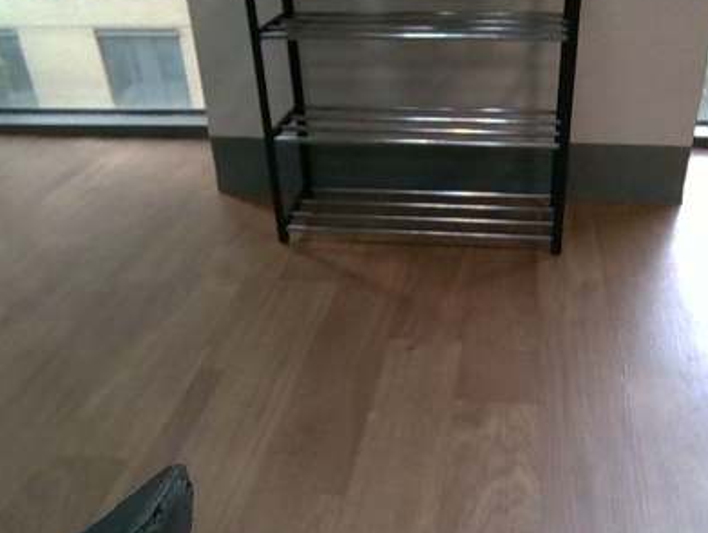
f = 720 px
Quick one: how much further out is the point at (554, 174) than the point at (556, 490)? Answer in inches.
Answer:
~20.0 inches.
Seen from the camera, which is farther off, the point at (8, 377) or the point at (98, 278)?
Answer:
The point at (98, 278).
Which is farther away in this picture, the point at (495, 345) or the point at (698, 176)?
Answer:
The point at (698, 176).
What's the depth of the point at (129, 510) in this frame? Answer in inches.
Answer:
~3.4 inches.
